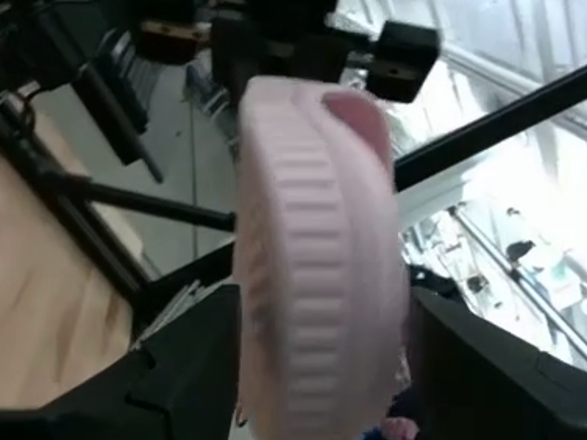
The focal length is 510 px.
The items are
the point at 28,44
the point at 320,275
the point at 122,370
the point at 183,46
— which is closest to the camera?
the point at 122,370

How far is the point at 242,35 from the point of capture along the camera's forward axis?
297 mm

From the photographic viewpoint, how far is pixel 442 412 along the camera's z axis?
0.09 metres

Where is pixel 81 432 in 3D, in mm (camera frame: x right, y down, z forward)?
(-16, 16, 37)

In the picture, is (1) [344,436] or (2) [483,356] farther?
(1) [344,436]

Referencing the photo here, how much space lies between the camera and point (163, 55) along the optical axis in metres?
0.30

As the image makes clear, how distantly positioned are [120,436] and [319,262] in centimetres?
5.7

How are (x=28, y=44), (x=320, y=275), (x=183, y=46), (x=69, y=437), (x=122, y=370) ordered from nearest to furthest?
(x=69, y=437), (x=122, y=370), (x=320, y=275), (x=183, y=46), (x=28, y=44)

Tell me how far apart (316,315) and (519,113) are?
1.842 ft

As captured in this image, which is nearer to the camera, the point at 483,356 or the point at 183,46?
the point at 483,356

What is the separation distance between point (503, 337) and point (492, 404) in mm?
12

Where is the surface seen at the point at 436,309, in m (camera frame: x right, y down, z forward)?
(0.025, 0.016, 0.091)

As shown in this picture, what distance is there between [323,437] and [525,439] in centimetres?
5.0

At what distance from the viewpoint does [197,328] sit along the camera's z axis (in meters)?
0.08

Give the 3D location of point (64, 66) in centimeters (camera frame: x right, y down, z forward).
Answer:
(-25.9, -17.4, 56.0)

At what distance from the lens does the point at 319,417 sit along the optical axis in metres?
0.10

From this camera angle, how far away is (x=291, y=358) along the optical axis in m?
0.10

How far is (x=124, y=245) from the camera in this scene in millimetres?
757

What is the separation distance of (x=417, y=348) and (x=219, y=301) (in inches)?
1.51

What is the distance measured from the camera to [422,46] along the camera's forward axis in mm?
305

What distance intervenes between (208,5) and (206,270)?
0.51m

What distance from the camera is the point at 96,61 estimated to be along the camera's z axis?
1.962 ft
